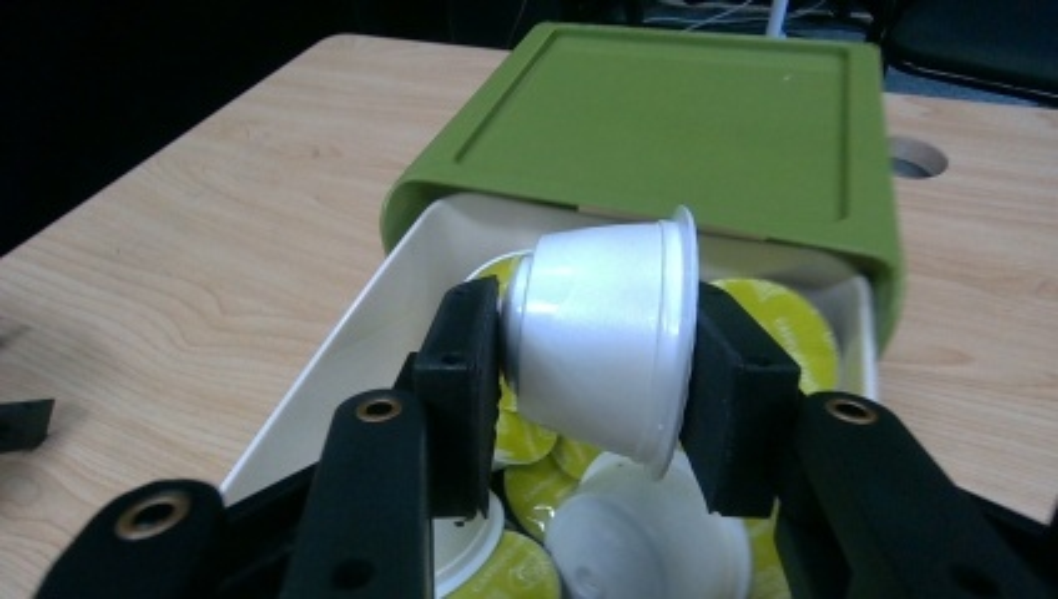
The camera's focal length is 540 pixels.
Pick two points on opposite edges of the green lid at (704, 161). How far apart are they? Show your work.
True size ~ 13.5 cm
Endpoints: (460, 114), (891, 197)
Size in the image = sqrt((891 - 460)**2 + (197 - 114)**2) = 439 px
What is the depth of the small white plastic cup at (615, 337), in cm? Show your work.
True size ~ 3.1 cm
Endpoints: (506, 329), (692, 343)
Size in the image = sqrt((692 - 506)**2 + (343 - 329)**2) = 187 px
Distance = focal length * true size / size in the image = 540 * 3.1 / 187 = 9.0 cm
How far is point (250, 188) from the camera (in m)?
0.403
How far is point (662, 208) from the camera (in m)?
0.147
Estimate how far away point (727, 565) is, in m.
0.133
